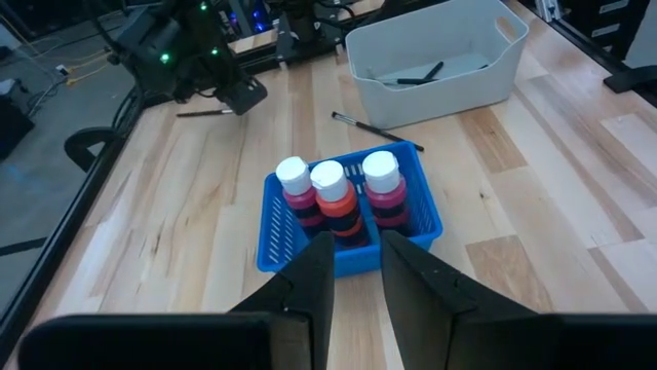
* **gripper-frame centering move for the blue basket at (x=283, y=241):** left by 0.057 m; down by 0.105 m
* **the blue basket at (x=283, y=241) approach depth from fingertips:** 0.193 m
